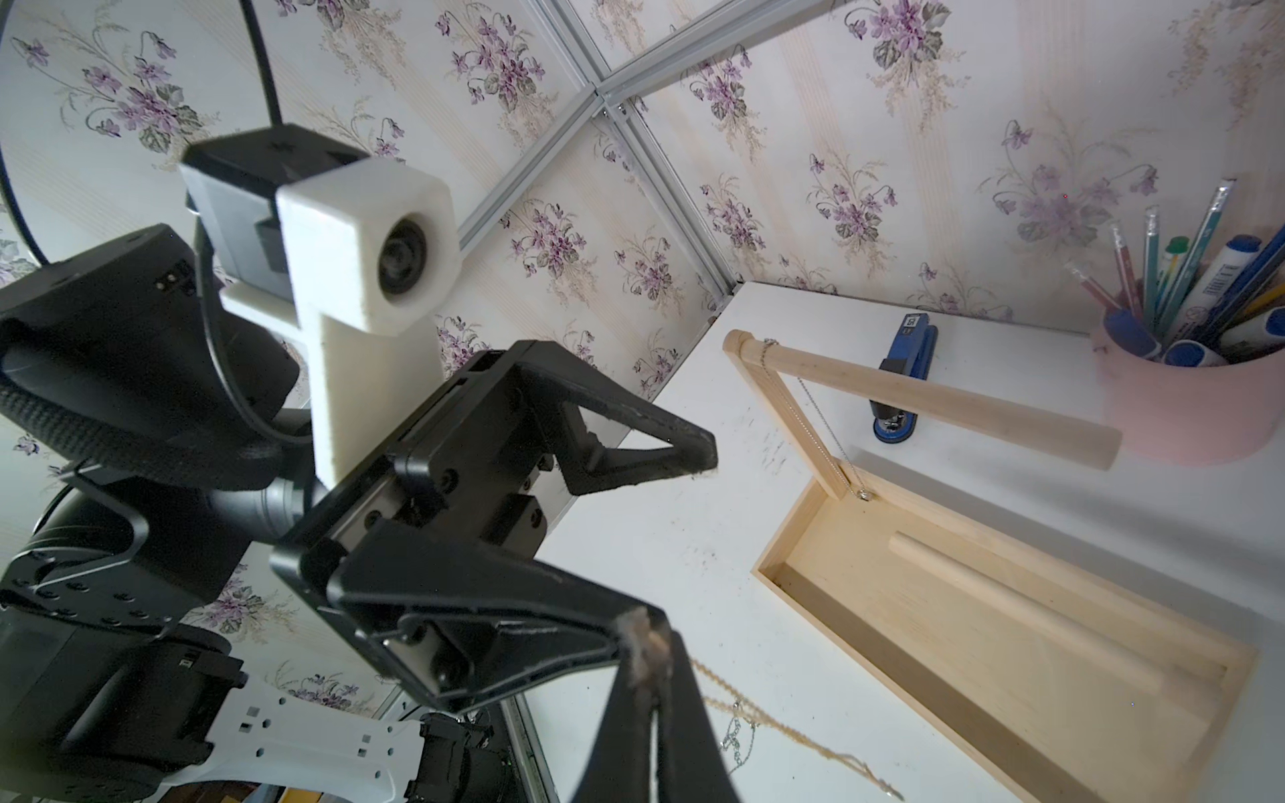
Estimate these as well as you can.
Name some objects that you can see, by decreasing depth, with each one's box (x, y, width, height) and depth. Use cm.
1. blue stapler: [871, 313, 67, 131], 50.5 cm
2. pencil: [1109, 220, 34, 102], 33.6 cm
3. blue marker: [1104, 310, 58, 49], 32.9 cm
4. wooden tray with handle: [724, 331, 532, 472], 32.7 cm
5. green marker: [1150, 236, 39, 96], 31.6 cm

